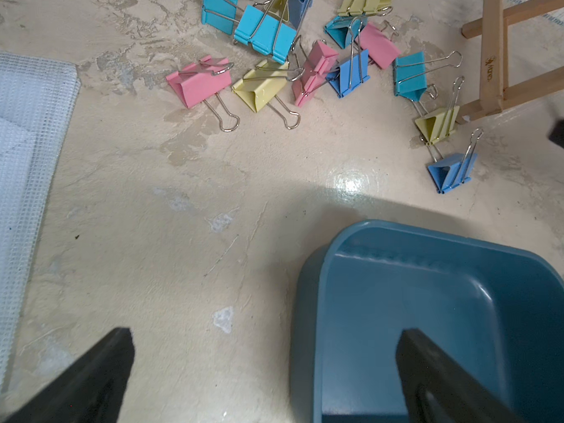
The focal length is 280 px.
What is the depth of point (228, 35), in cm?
28.4
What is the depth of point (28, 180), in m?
0.195
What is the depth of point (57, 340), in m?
0.176
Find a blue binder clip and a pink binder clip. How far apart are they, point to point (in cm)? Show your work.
Blue binder clip: at (410, 71), depth ≈ 33.4 cm
Pink binder clip: at (382, 50), depth ≈ 32.1 cm
Gap in the image plane ≈ 4.2 cm
Depth gap = 33.4 - 32.1 = 1.3 cm
Total distance = √(gap in the image plane² + depth gap²) = √(4.2² + 1.3²) = 4.4 cm
